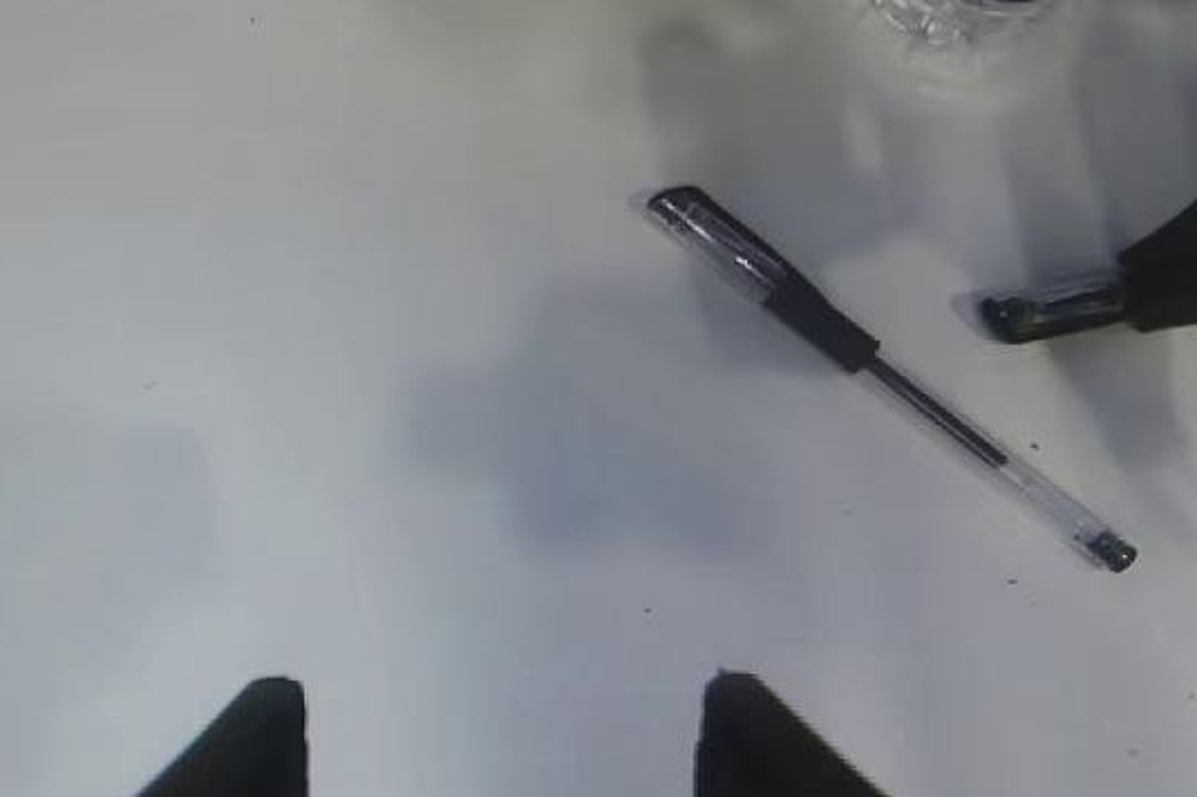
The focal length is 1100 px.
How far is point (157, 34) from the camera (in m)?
0.278
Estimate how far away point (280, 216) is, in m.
0.275
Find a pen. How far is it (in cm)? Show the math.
Pixel: (687, 211)
Opposite edges: (662, 192), (1122, 569)
Span in pixels = sqrt((1122 - 662)^2 + (569 - 192)^2) = 595 px
Physical span: about 15.1 cm
Depth = focal length * physical span / span in pixels = 1100 * 15.1 / 595 = 27.9 cm
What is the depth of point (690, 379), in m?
0.280
